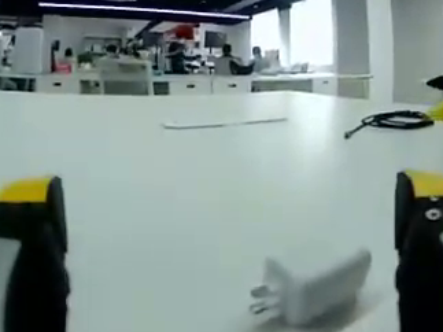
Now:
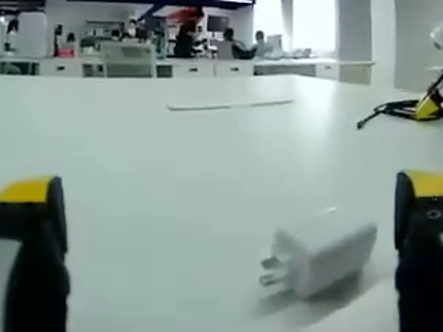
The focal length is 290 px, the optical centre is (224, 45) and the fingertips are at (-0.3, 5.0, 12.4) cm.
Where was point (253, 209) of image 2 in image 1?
[246, 232]
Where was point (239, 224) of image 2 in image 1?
[231, 247]
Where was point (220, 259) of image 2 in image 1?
[210, 284]
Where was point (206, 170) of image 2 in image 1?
[199, 191]
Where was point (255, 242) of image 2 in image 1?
[248, 266]
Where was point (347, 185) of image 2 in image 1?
[344, 207]
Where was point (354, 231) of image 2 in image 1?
[347, 261]
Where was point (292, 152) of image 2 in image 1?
[289, 171]
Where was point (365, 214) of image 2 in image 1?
[359, 240]
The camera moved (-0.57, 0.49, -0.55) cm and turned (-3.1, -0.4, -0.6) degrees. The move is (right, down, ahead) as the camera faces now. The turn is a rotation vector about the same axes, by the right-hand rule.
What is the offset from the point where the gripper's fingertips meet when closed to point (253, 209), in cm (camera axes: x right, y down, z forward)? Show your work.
Same point in image 1: (246, 232)
Lens distortion: too large to triangulate
Depth ≈ 20.2 cm
Right of the camera ≈ 2.3 cm
Down from the camera ≈ 13.0 cm
Offset = (right, down, depth) − fingertips = (2.3, 13.0, 20.2) − (-0.3, 5.0, 12.4) = (2.6, 8.0, 7.8) cm
Between the fingers? no
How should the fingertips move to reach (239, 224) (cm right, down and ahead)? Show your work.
Same point in image 1: (231, 247)
Lens distortion: too large to triangulate
Depth ≈ 18.1 cm
Right of the camera ≈ 1.1 cm
Down from the camera ≈ 13.0 cm
Offset = (right, down, depth) − fingertips = (1.1, 13.0, 18.1) − (-0.3, 5.0, 12.4) = (1.4, 8.0, 5.7) cm
Between the fingers? no
